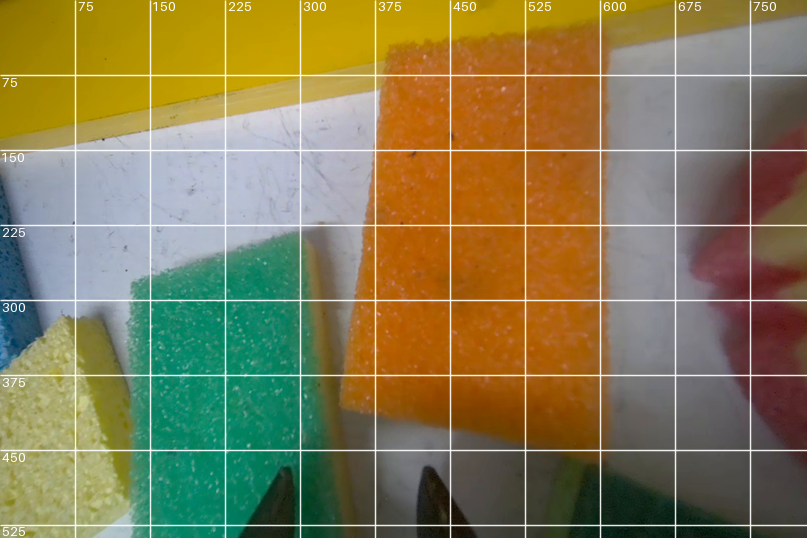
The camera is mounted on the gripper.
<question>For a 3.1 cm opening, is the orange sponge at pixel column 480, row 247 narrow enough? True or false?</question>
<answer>False</answer>
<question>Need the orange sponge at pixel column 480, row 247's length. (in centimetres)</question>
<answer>12</answer>
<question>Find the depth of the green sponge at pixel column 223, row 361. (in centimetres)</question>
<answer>11</answer>
